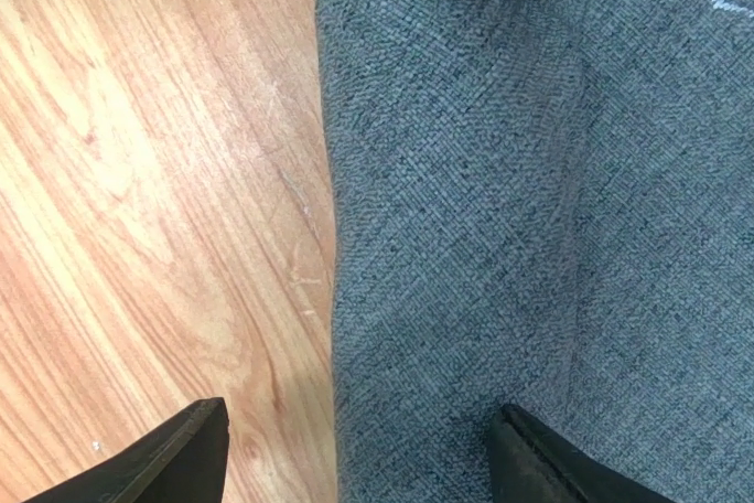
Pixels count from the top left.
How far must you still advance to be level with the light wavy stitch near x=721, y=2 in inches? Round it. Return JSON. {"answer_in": 3}
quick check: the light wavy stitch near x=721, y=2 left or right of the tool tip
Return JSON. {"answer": "right"}
